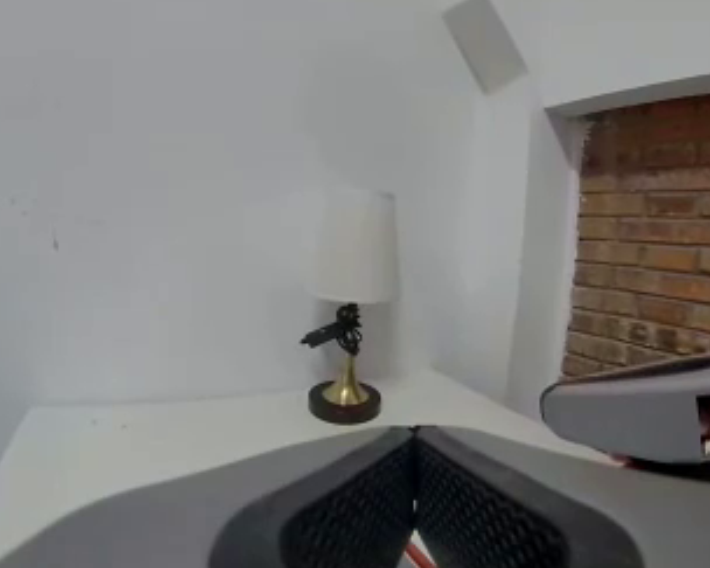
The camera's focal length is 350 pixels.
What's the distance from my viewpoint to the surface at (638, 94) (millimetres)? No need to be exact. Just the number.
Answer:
532
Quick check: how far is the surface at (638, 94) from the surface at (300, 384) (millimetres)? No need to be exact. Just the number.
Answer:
950
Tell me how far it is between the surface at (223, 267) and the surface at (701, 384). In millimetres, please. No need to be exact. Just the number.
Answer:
645
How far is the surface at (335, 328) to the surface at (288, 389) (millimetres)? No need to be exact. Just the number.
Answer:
187
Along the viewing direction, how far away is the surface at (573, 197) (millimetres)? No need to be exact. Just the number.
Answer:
797
